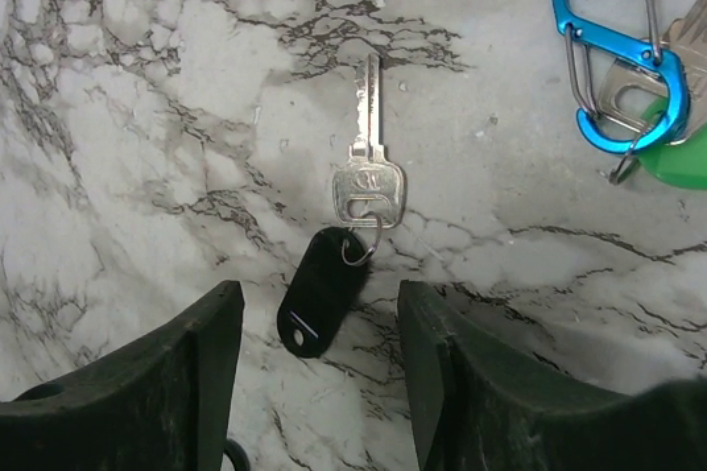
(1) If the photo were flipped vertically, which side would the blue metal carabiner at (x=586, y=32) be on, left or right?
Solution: right
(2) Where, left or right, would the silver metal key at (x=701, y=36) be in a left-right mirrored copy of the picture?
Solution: left
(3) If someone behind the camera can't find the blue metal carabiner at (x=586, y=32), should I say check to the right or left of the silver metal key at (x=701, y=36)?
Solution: left
